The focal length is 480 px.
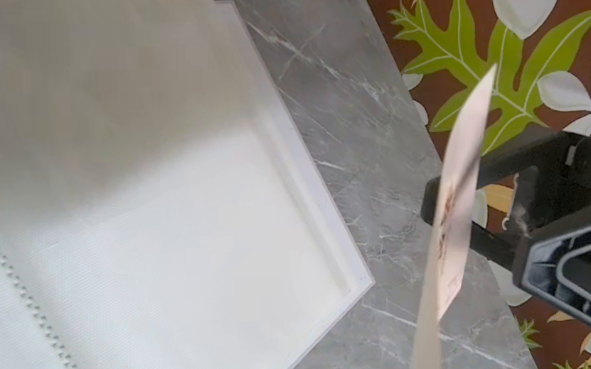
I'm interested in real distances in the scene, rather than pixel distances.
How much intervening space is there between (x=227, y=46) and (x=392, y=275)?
223 mm

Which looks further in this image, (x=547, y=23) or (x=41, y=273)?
(x=547, y=23)

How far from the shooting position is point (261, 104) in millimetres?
391

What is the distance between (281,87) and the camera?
0.417m

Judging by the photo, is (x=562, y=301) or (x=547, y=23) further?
(x=547, y=23)

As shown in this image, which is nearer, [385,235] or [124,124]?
[124,124]

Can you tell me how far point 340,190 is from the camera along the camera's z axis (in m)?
0.419

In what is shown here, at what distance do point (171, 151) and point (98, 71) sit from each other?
55mm

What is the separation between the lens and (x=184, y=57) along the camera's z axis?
1.179ft

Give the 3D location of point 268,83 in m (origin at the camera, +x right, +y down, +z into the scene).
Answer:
(-0.016, -0.074, 0.403)

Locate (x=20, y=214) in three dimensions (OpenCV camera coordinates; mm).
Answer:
(-123, 15, 260)

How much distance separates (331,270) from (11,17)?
23.7cm

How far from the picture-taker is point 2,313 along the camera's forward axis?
23.6cm

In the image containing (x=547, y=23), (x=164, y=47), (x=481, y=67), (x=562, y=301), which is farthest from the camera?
(x=481, y=67)

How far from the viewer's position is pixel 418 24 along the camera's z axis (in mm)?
592

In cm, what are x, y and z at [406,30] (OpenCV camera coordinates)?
(14.5, -18.3, 60.5)

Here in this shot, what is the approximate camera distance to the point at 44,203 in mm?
269

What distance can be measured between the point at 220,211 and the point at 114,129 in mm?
74

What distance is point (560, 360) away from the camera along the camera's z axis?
585 mm

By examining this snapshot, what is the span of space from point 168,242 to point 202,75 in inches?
4.77

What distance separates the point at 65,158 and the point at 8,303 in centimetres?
7.6

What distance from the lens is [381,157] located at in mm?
475

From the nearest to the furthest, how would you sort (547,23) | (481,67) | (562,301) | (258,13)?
(562,301), (258,13), (547,23), (481,67)
